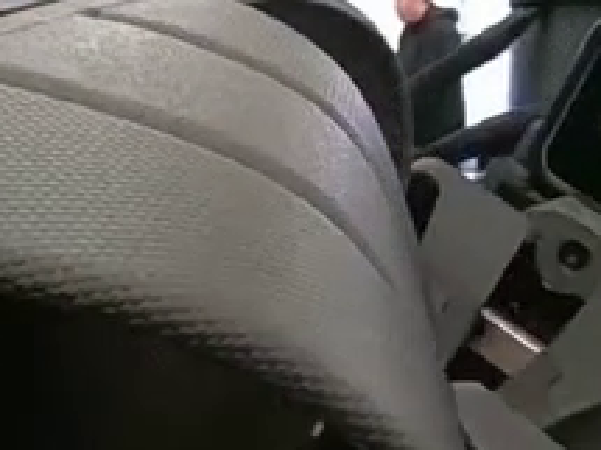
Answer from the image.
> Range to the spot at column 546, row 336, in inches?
7.2 inches
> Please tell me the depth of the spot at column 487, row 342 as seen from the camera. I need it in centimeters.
18.2 centimeters
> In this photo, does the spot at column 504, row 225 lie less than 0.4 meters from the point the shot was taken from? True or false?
true
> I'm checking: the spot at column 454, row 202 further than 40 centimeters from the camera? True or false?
false
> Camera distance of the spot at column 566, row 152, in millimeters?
196 millimeters
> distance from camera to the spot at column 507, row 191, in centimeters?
19.9 centimeters
